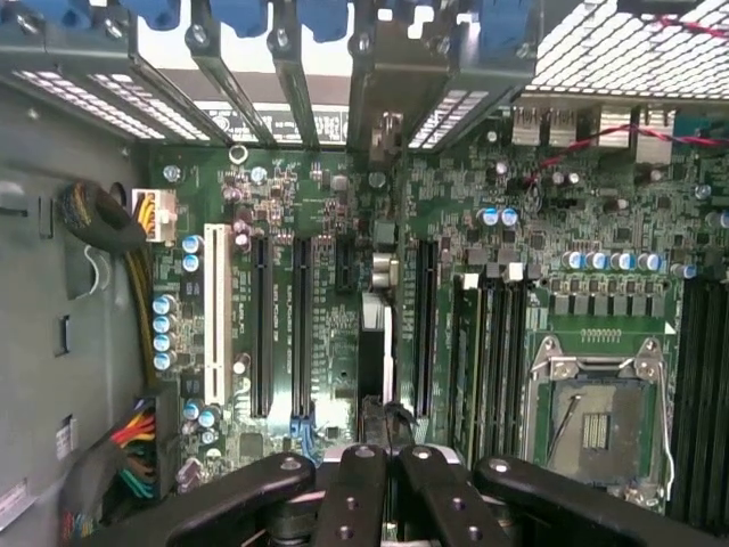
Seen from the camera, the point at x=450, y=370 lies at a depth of 23.2 cm.
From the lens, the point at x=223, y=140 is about 20.7 cm away.
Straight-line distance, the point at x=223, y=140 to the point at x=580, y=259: 18.3 cm.
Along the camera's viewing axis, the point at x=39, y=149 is 14.9 cm out.
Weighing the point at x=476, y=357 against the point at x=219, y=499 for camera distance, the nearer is the point at x=219, y=499.
